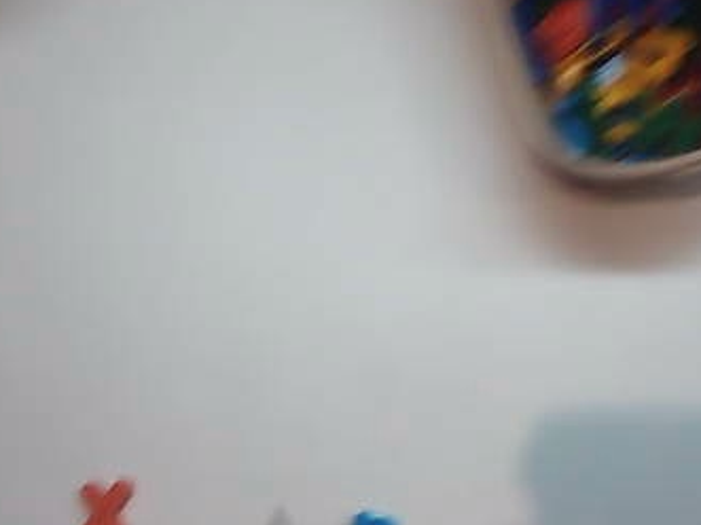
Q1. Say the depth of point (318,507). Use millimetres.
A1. 374 millimetres

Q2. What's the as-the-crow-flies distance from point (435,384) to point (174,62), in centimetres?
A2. 19.8 centimetres

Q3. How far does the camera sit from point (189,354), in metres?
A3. 0.404 metres

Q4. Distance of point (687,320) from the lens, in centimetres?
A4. 37.1 centimetres

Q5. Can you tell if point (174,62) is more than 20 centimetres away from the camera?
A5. Yes

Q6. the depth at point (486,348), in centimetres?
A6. 38.2 centimetres

